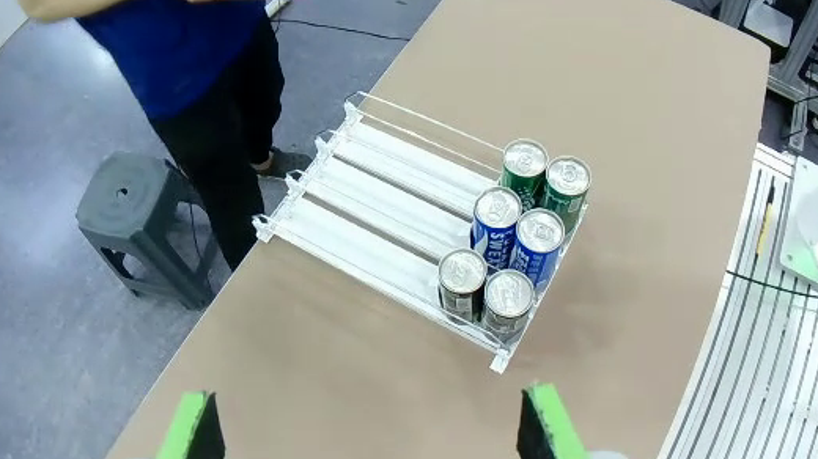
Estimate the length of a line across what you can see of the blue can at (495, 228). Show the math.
Physical size ≈ 4.6 cm
Endpoints: (472, 223), (513, 233)
Size in the image = sqrt((513 - 472)^2 + (233 - 223)^2) = 42 px
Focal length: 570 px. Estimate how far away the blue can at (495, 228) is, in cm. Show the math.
Depth = focal length * physical size / size in the image = 570 * 4.6 / 42 = 62.4 cm
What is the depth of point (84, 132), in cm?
218.2
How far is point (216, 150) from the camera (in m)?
1.11
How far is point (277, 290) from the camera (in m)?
0.74
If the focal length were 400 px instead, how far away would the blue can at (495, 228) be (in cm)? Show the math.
Depth = focal length * physical size / size in the image = 400 * 4.6 / 42 = 43.8 cm
